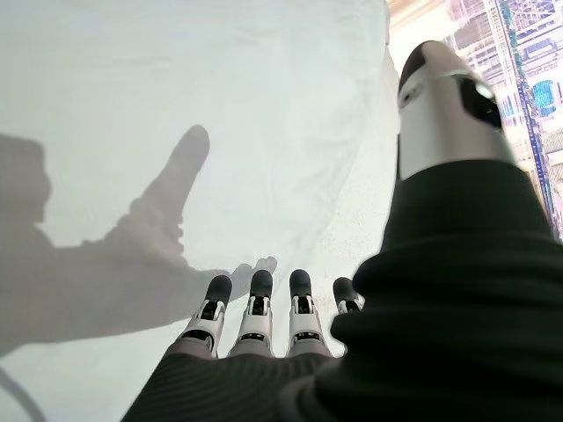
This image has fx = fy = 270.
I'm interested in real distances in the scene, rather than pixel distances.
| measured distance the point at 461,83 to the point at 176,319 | 0.16 meters. |
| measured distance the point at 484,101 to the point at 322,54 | 0.32 meters. |
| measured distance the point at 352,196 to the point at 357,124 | 0.12 meters. |
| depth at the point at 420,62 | 0.08 meters. |
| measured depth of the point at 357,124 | 0.38 meters. |
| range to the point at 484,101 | 0.06 meters. |
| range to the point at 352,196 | 0.34 meters. |
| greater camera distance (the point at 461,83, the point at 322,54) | The point at 322,54. |
